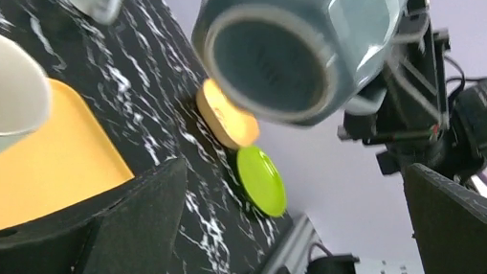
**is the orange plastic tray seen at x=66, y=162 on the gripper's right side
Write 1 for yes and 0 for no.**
0

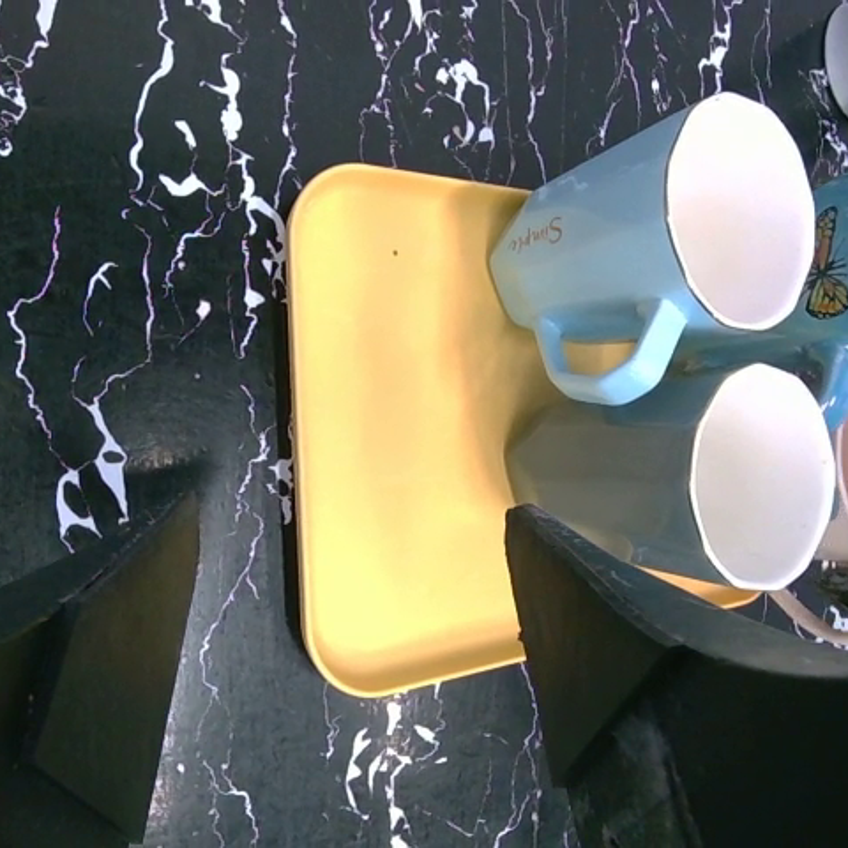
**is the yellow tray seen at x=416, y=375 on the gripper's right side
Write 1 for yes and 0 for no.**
1

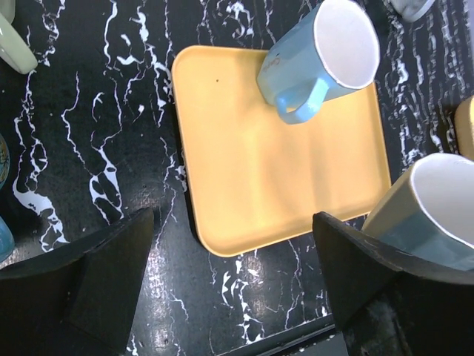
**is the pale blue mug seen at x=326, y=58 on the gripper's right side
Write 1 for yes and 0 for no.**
1

